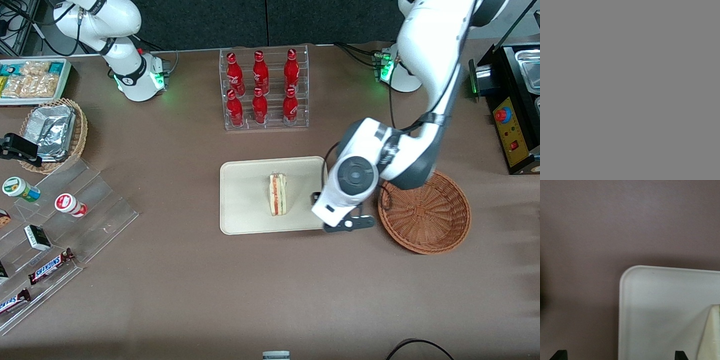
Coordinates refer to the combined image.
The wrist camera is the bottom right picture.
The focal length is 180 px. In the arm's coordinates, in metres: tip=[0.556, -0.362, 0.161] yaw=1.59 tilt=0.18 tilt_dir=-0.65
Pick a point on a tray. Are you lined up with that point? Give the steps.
Tray: pixel (658, 320)
Where the gripper would land: (638, 297)
Gap right in the image ≈ 0.035 m
Gap up in the image ≈ -0.043 m
Image right, in the arm's axes = (cos(yaw), sin(yaw)) = (cos(1.59), sin(1.59)) = (-0.019, 1.000)
Image up, in the arm's axes = (-sin(yaw), cos(yaw)) = (-1.000, -0.019)
Move = gap right × image right + gap up × image up = 0.035 × (-0.019, 1.000) + (-0.043) × (-1.000, -0.019) = (0.042, 0.036) m
New position = tip + move = (0.556, -0.362) + (0.042, 0.036) = (0.598, -0.326) m
Distance to move = √(0.042² + 0.036²) = 0.055 m
Lined up (within 0.02 m)? 0.055 ≥ 0.02, so no
